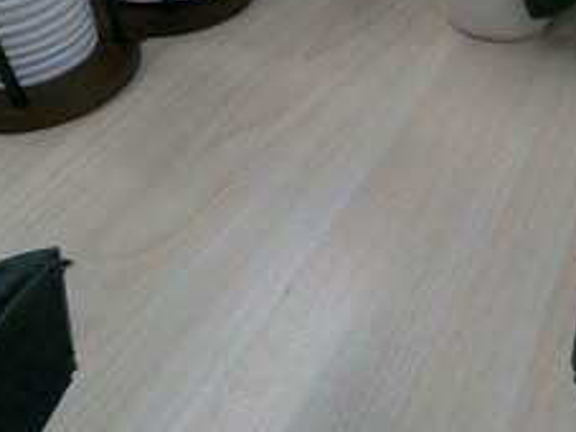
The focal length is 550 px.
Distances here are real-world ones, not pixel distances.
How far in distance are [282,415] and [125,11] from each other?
246 mm

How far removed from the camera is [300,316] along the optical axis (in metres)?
0.186

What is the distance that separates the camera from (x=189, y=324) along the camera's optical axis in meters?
0.186

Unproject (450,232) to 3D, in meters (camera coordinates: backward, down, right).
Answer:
(-0.209, 0.006, 0.061)

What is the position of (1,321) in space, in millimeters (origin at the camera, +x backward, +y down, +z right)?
(-71, 14, -38)

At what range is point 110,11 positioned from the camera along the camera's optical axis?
10.84 inches

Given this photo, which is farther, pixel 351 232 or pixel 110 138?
pixel 110 138

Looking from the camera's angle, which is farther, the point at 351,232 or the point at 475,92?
the point at 475,92

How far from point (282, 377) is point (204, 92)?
0.158m

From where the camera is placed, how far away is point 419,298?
0.190m

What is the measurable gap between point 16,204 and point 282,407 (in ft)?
0.467

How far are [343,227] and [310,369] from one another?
0.061 m

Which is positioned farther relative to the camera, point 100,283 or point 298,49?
point 298,49

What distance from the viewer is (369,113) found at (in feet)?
0.856

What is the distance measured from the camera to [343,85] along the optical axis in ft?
0.907

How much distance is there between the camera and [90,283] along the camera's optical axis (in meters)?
0.199

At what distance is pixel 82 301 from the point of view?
0.193 metres

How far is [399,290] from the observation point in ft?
0.630

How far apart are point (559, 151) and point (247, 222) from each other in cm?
13.8

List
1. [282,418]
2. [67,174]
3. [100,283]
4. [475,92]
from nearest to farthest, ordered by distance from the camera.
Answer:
[282,418] < [100,283] < [67,174] < [475,92]

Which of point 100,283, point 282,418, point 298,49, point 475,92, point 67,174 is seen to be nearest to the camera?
point 282,418

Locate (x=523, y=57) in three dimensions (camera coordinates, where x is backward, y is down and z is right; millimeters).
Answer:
(-289, -82, 122)

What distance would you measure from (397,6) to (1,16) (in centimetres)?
21.3
